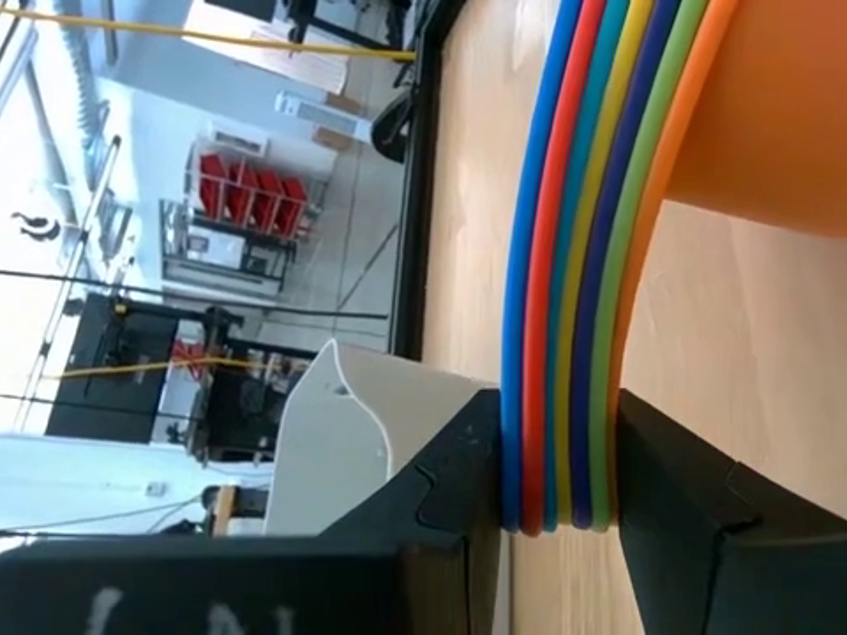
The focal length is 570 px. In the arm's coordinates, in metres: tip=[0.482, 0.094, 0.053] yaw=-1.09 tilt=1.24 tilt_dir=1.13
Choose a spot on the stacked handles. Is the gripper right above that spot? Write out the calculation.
Stacked handles: pixel (563, 477)
Spot straight below the gripper: (779, 464)
Gap right in the picture: about 0.015 m, ignoring height (the point only appears left of the landing spot because of the viewpoint)
Gap up in the picture: about -0.015 m
Picture right, in the arm's axes = (cos(yaw), sin(yaw)) = (cos(-1.09), sin(-1.09)) = (0.462, -0.887)
Picture up, in the arm's axes = (-sin(yaw), cos(yaw)) = (0.887, 0.462)
Move = gap right * picture right + gap up * picture up = 0.015 * (0.462, -0.887) + (-0.015) * (0.887, 0.462) = (-0.006, -0.020) m
Target = tip + move = (0.482, 0.094) + (-0.006, -0.020) = (0.476, 0.074) m
Length of the move = sqrt((-0.006)^2 + (-0.020)^2) = 0.021 m
Lined up (within 0.02 m)? 0.021 >= 0.02, so no
